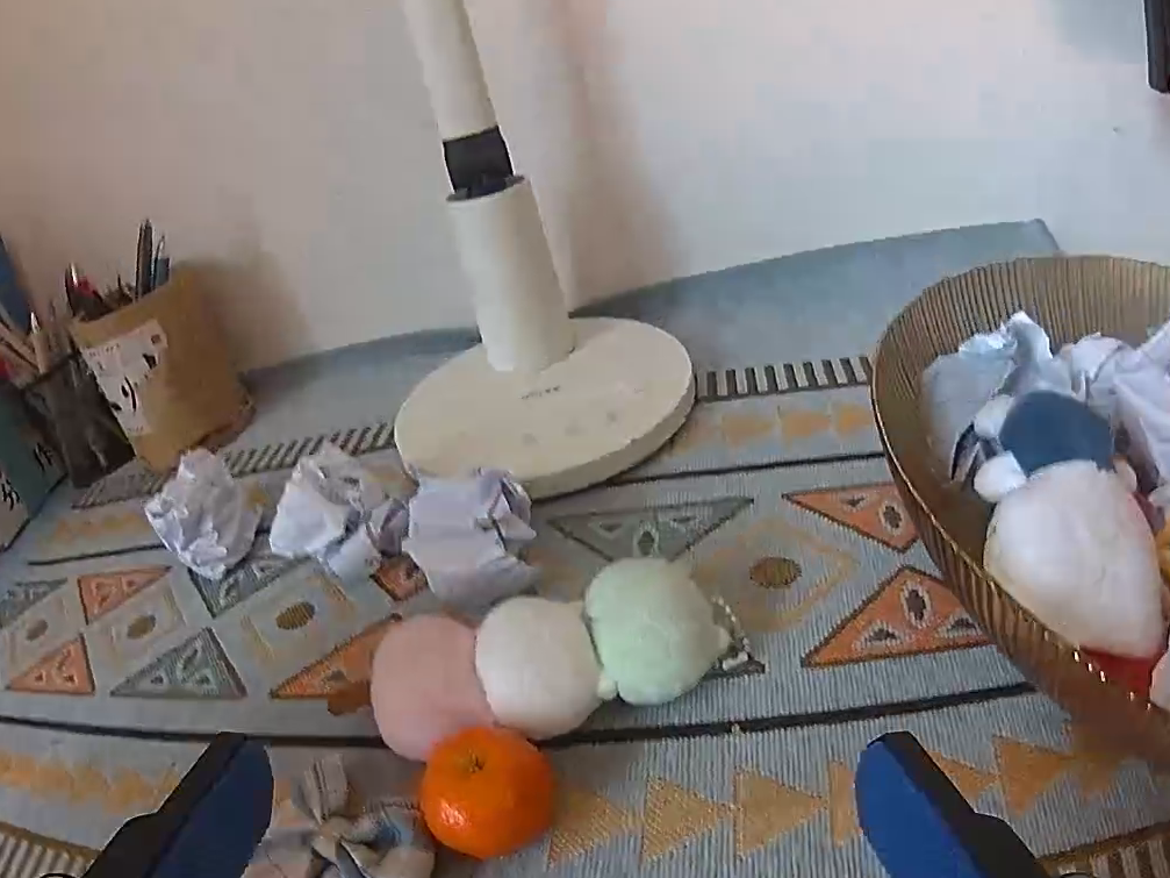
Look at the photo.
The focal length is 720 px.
The breadth of the pink-white-green plush at (552,654) is about 37 mm.
Straight-line distance, the plaid cloth bow at (345,875) to the pink-white-green plush at (552,654): 91 mm.
